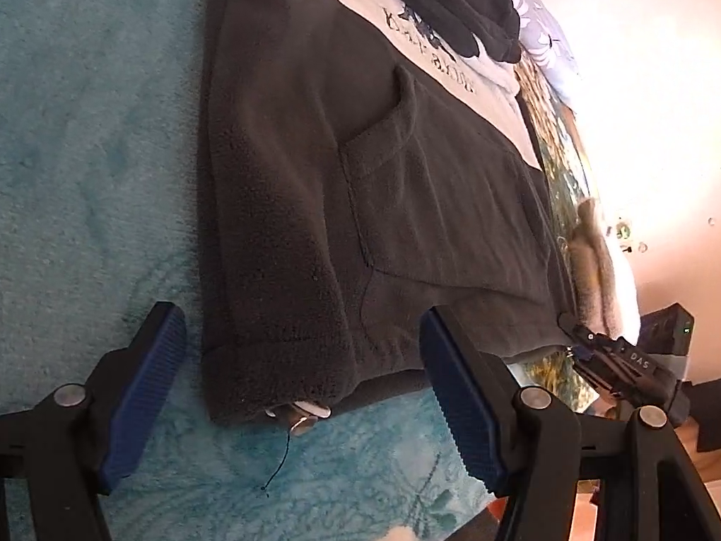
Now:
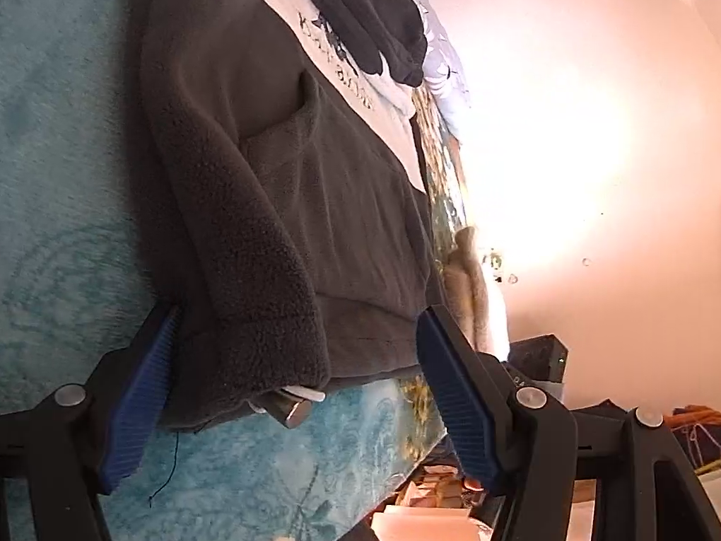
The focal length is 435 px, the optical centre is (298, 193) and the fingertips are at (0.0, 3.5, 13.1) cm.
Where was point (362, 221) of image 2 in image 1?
[475, 207]
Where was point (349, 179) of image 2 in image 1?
[457, 166]
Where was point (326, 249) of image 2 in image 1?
[439, 239]
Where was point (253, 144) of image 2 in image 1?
[352, 147]
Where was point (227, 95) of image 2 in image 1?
[321, 103]
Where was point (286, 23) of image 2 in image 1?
[370, 22]
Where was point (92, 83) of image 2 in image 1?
[186, 114]
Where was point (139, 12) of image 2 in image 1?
[211, 43]
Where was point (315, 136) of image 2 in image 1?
[415, 129]
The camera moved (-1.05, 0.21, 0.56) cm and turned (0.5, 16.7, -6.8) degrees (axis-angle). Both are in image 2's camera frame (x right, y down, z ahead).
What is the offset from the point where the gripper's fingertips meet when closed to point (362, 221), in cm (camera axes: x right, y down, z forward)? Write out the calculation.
In image 1: (475, 207)
Lens distortion: too large to triangulate
Depth by eye ≈ 26.9 cm
Right of the camera = (x − centre x) × depth ÷ focal length = (362 − 298) × 26.9 ÷ 435 = 4.0 cm
Down from the camera = (y − centre y) × depth ÷ focal length = (221 − 193) × 26.9 ÷ 435 = 1.7 cm
From the fingertips = (right, down, depth) − fingertips = (4.0, 1.7, 26.9) − (0.0, 3.5, 13.1) = (4.0, -1.8, 13.8) cm
Between the fingers? no
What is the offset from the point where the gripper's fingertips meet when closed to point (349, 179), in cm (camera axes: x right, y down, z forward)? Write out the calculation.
In image 1: (457, 166)
Lens distortion: too large to triangulate
Depth by eye ≈ 26.7 cm
Right of the camera = (x − centre x) × depth ÷ focal length = (349 − 298) × 26.7 ÷ 435 = 3.1 cm
Down from the camera = (y − centre y) × depth ÷ focal length = (179 − 193) × 26.7 ÷ 435 = -0.9 cm
From the fingertips = (right, down, depth) − fingertips = (3.1, -0.9, 26.7) − (0.0, 3.5, 13.1) = (3.1, -4.4, 13.6) cm
Between the fingers? no
